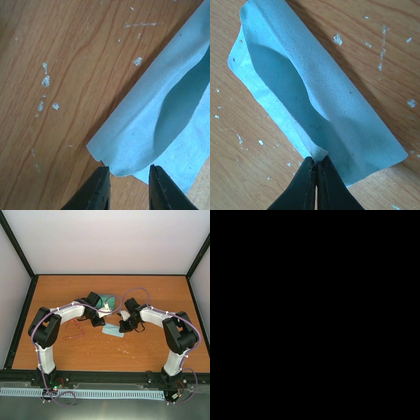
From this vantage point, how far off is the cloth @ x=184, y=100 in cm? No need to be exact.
12
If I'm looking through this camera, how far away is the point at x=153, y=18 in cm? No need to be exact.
13
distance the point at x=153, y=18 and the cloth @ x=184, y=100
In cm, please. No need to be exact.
6
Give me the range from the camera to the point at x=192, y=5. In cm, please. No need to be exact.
13
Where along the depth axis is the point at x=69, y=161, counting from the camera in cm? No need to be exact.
13
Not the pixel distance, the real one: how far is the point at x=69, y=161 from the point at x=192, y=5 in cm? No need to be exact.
13
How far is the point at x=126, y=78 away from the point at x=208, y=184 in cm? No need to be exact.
9
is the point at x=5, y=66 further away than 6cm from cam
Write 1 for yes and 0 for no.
1
